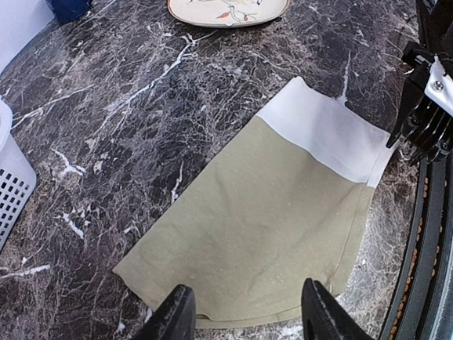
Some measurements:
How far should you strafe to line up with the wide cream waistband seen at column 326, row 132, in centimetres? right by 8.7
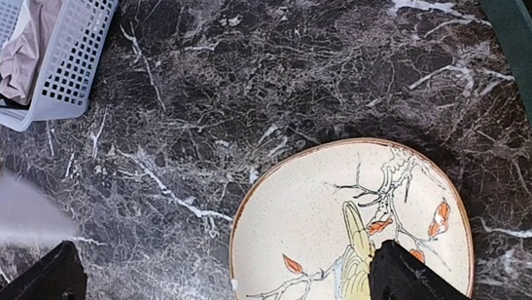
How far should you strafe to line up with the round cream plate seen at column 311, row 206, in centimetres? right by 6.9
